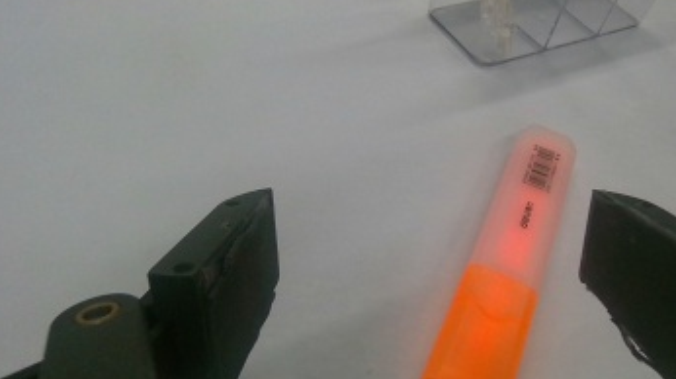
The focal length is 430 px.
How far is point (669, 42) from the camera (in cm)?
25.7
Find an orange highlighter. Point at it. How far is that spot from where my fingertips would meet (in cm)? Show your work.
Where the fingertips would meet: at (422, 237), depth ≈ 11.4 cm
Orange highlighter: at (471, 370), depth ≈ 11.5 cm
Forward = object depth - fingertip depth = 11.5 - 11.4 = 0.1 cm
Right of the fingertips ≈ 1.4 cm
Down from the fingertips ≈ 3.6 cm
Total distance = sqrt(forward^2 + right^2 + down^2) = sqrt(0.1^2 + 1.4^2 + 3.6^2) = 3.9 cm
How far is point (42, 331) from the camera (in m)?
0.12
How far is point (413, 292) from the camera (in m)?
0.14
